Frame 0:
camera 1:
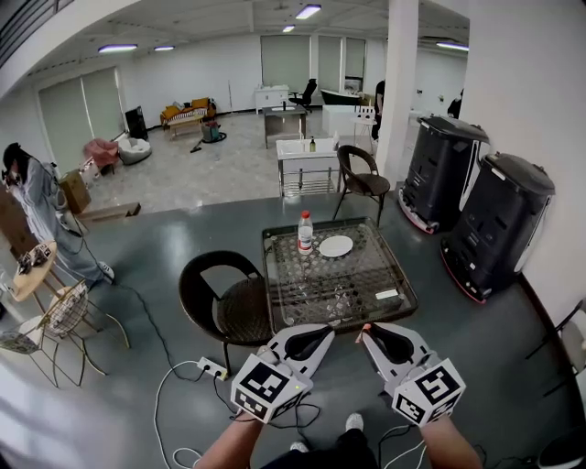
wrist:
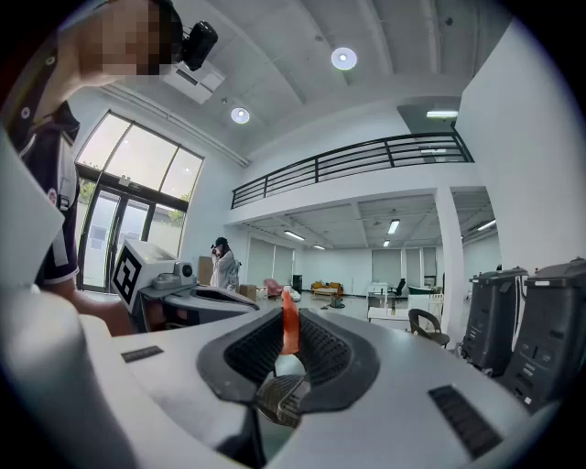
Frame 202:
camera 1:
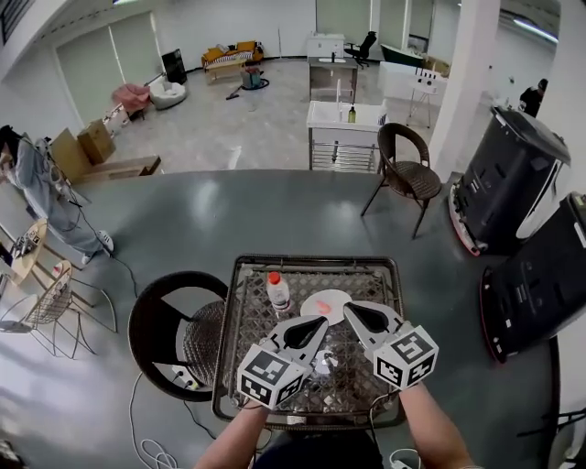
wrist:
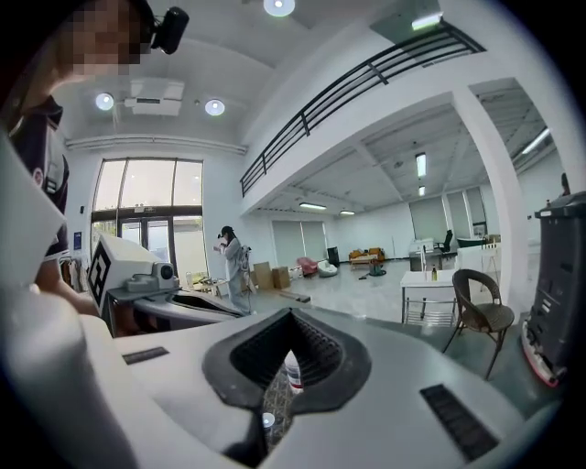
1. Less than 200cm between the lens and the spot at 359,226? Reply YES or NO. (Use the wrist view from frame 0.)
NO
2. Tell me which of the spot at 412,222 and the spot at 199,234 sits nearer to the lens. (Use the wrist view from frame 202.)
The spot at 199,234
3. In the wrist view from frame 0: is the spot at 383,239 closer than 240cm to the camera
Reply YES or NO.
NO
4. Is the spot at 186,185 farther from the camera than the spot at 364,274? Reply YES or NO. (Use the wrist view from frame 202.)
NO
